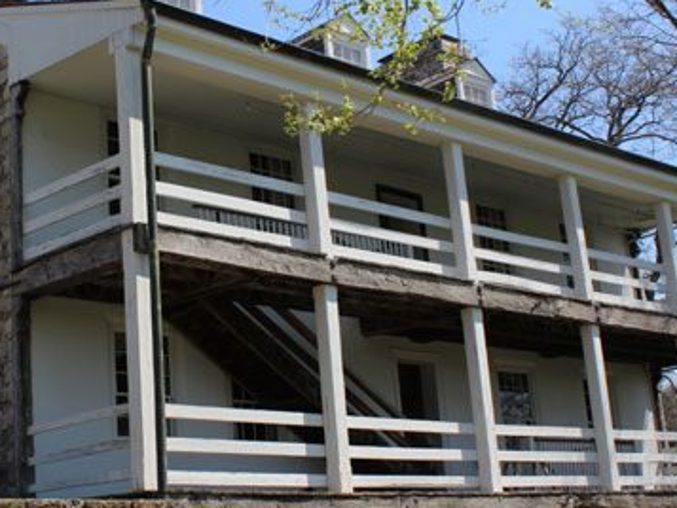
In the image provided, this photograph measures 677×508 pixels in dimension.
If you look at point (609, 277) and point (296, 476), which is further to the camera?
point (609, 277)

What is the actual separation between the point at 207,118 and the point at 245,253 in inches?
132

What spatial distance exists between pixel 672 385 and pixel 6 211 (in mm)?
28332

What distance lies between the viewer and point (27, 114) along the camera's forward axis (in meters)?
13.6

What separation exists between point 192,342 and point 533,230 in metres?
8.29

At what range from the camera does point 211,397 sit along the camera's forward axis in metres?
14.9

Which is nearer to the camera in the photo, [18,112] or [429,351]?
[18,112]

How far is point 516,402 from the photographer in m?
20.1

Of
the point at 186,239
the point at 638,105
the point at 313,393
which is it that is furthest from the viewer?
the point at 638,105

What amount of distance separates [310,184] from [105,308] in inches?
116

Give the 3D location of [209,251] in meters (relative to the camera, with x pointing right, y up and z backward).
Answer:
(-1.37, 0.03, -12.13)

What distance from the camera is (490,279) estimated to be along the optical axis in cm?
1563

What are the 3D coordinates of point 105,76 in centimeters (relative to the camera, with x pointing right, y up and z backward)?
(-281, 214, -1356)

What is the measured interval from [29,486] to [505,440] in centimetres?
1015

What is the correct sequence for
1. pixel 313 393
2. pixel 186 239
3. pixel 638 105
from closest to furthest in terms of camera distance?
pixel 186 239
pixel 313 393
pixel 638 105

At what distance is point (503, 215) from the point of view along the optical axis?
20.3 meters

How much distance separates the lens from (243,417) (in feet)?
39.3

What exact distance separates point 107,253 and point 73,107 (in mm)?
3208

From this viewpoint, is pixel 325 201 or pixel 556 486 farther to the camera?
pixel 556 486

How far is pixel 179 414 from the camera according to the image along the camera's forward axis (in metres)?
11.5

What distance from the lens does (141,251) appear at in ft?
37.5

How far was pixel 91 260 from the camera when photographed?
11.9 meters

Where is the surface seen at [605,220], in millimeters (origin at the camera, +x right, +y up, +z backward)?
(4936, 634, -22160)
